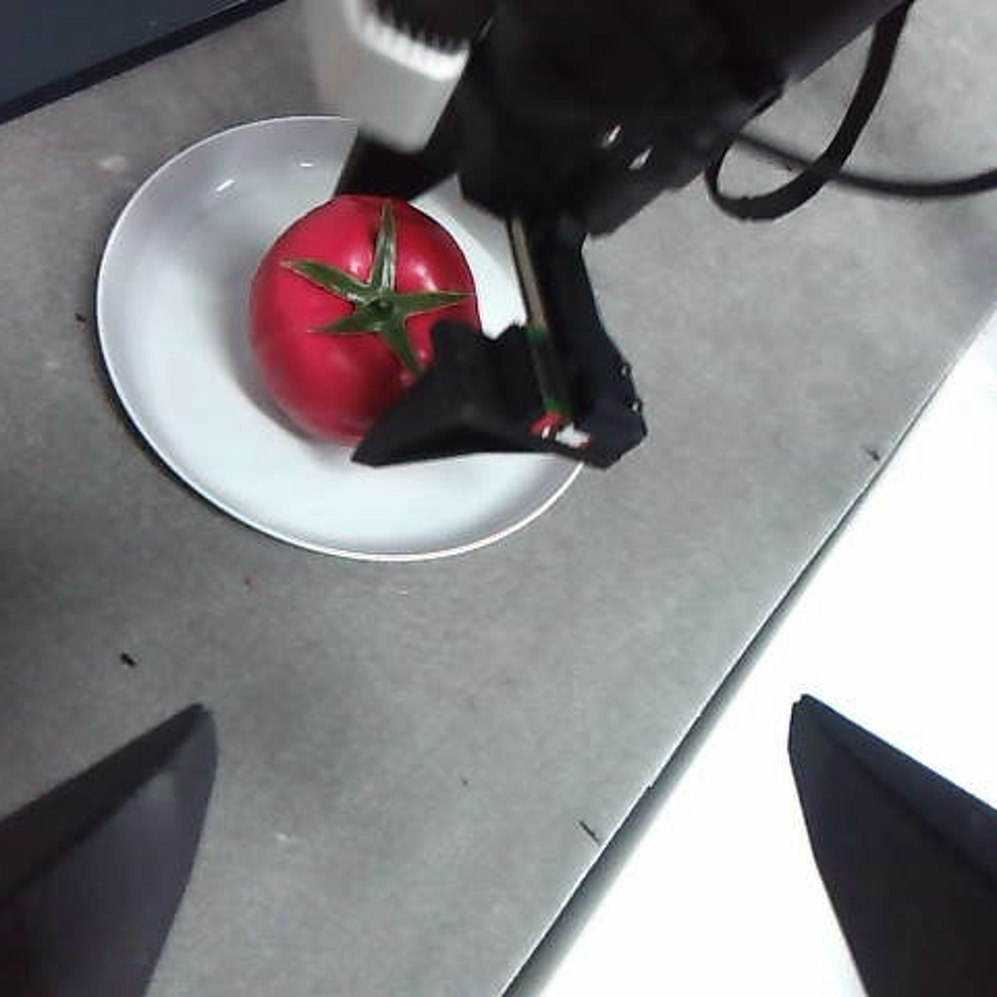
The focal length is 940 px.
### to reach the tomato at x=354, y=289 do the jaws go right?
no

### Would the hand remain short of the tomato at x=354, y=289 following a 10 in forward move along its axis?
no

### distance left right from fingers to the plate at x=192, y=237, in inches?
left by 4.6 in

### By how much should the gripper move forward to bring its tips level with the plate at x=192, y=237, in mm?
254 mm

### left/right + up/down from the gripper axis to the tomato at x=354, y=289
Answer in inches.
left by 1.9 in and up by 1.2 in

